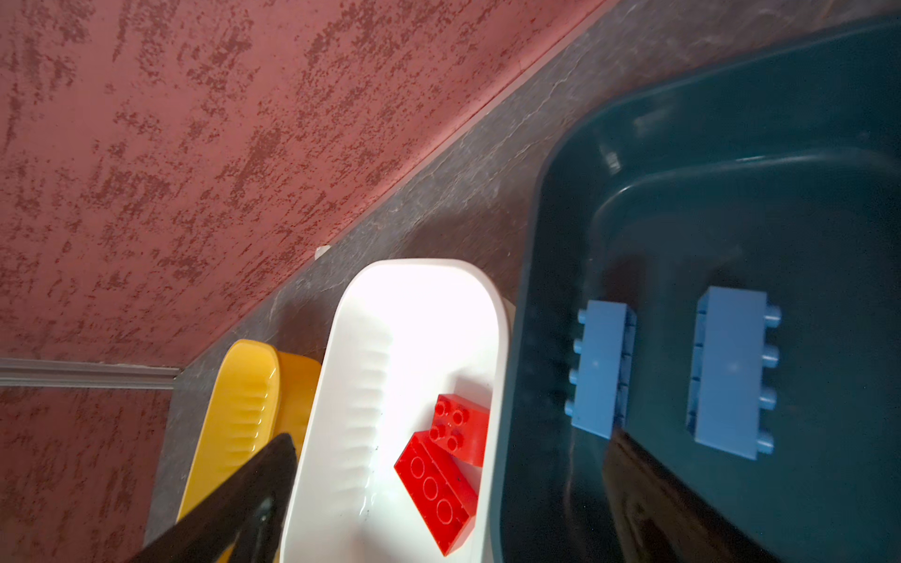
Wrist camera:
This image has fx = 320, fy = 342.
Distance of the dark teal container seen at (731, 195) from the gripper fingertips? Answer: 19.3cm
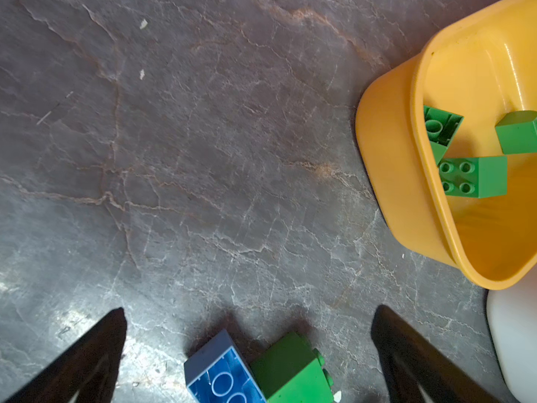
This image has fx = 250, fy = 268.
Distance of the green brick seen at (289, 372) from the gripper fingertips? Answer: 9.3cm
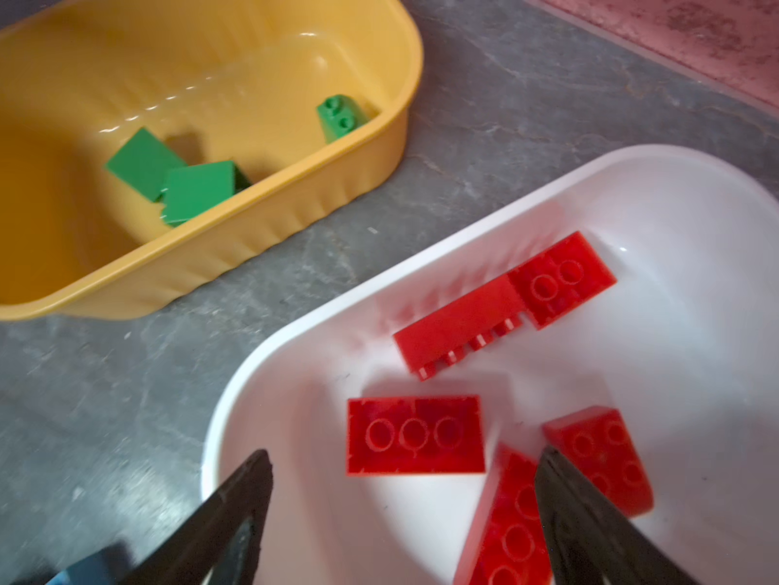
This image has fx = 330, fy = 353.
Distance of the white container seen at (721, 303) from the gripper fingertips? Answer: 17.4cm
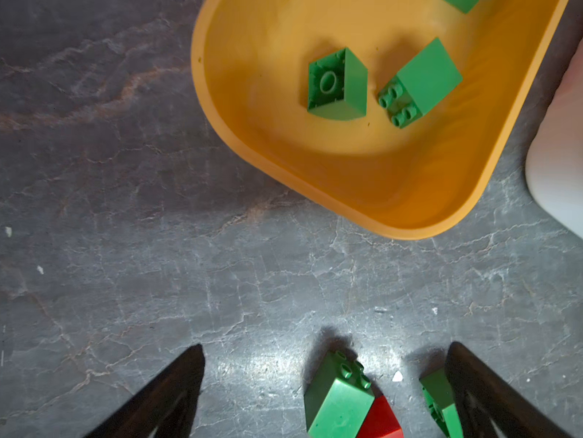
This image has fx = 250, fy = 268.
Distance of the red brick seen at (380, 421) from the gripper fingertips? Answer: 12.7cm
